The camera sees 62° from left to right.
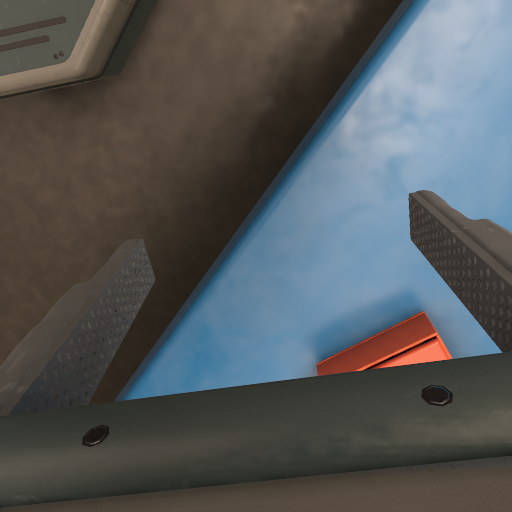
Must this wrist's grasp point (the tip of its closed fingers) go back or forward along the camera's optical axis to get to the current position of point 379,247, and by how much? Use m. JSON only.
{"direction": "forward", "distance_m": 0.144}

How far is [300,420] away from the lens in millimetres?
69

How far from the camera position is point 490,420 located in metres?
0.06

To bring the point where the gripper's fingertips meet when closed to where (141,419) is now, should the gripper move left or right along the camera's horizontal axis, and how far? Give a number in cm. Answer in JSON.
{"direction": "left", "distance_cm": 3.0}

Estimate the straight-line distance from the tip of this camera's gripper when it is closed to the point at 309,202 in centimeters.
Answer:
13.9

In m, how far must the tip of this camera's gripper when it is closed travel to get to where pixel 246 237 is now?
0.15

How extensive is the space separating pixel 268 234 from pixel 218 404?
27.9 cm

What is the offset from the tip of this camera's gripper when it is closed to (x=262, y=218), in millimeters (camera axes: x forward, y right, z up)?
(138, -4, 22)

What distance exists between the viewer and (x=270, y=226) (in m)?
0.35

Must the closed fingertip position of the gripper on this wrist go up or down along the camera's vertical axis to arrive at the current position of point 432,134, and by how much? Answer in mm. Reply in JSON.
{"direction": "up", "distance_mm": 82}

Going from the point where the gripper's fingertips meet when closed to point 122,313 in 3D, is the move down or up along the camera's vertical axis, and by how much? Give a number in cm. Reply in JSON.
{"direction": "down", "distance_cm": 3.2}

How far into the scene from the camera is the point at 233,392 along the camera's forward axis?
0.256 feet

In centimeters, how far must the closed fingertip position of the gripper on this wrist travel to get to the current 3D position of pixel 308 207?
13.9

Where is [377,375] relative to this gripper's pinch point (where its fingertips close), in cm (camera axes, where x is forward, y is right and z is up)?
(-13.3, 1.2, -3.0)

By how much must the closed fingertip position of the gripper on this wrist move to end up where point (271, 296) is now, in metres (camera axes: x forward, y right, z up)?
(0.166, 0.004, -0.044)

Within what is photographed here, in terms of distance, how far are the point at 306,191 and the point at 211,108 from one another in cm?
77.0

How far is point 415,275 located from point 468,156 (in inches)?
4.09

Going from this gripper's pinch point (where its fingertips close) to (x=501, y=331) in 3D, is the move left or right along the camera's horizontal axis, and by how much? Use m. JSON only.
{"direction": "right", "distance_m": 0.062}

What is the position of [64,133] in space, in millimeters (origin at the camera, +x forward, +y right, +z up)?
(1062, -481, 308)

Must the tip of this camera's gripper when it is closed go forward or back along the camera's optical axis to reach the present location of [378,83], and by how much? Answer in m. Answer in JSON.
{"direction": "forward", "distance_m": 0.093}
